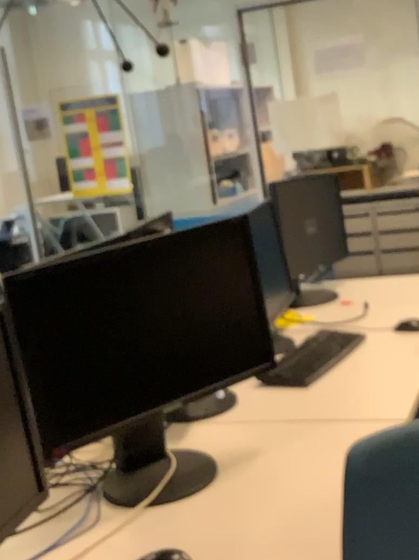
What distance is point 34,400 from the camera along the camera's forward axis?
166 cm

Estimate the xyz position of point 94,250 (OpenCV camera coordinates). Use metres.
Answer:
(-0.23, -0.06, 1.80)

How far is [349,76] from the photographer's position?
4638mm

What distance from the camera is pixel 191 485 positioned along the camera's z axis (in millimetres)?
1850

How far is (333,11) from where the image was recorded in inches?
182

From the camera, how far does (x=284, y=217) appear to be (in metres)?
3.21

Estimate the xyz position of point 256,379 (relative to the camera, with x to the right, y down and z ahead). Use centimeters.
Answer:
(13, 27, 240)

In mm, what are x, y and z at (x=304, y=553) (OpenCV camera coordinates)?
(164, 465, 1501)

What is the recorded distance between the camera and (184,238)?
186 centimetres

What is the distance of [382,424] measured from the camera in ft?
6.68

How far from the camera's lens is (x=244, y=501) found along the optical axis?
1743 mm

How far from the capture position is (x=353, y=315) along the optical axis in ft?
9.62
